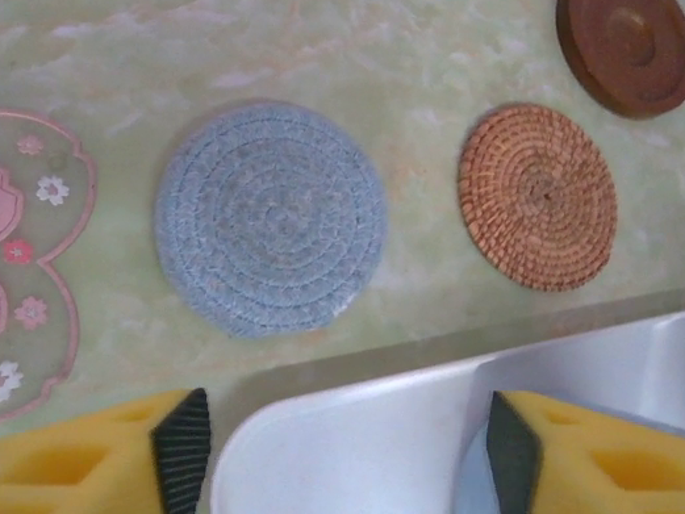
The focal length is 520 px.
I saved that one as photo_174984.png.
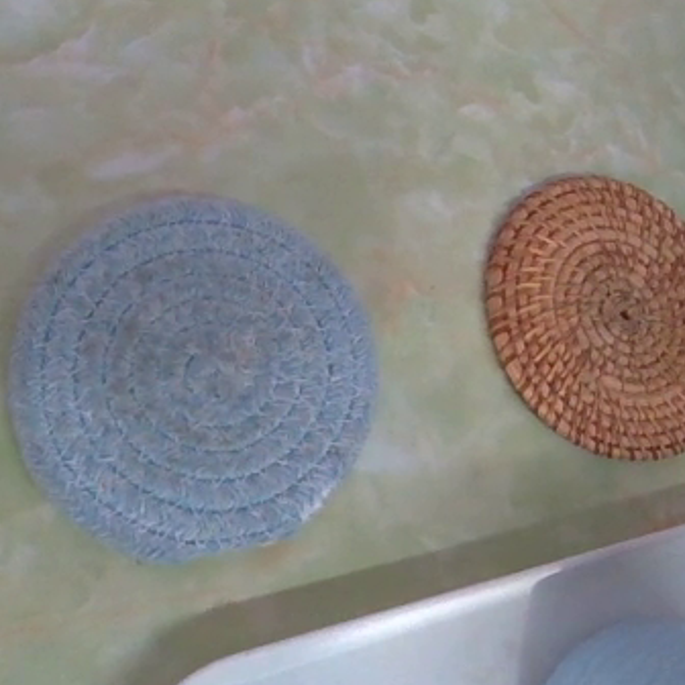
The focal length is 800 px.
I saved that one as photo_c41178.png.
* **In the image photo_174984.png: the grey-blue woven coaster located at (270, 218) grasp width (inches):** 4.0
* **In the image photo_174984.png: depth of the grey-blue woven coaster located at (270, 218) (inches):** 9.1
